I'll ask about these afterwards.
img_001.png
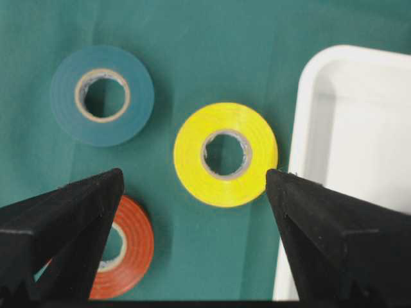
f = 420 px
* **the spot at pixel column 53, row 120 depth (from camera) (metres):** 0.291
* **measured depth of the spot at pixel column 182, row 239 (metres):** 0.304
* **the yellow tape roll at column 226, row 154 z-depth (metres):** 0.304
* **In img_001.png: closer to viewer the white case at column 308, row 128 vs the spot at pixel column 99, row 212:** spot at pixel column 99, row 212
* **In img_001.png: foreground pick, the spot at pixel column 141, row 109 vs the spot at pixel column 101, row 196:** spot at pixel column 101, row 196
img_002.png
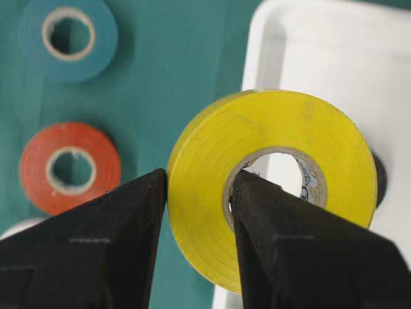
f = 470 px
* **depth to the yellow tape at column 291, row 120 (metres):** 0.141
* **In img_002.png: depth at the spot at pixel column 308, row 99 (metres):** 0.141
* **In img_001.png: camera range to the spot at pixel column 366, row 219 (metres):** 0.092
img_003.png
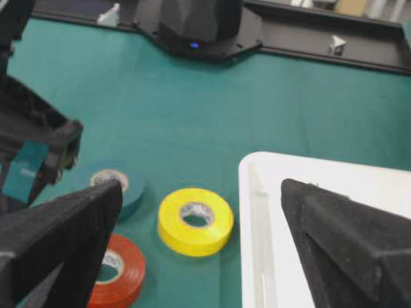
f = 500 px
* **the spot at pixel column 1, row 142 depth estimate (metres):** 0.342
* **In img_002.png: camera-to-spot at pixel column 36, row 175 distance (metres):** 0.344
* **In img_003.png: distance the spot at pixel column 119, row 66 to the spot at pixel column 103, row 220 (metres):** 0.565
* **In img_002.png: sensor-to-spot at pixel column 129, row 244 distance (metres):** 0.109
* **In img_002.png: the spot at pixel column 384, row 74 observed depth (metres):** 0.401
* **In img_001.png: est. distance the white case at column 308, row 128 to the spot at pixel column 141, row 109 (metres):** 0.112
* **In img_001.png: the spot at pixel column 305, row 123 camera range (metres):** 0.272
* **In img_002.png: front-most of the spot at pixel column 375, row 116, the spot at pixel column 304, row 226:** spot at pixel column 304, row 226
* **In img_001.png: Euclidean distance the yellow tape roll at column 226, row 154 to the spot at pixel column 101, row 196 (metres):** 0.182
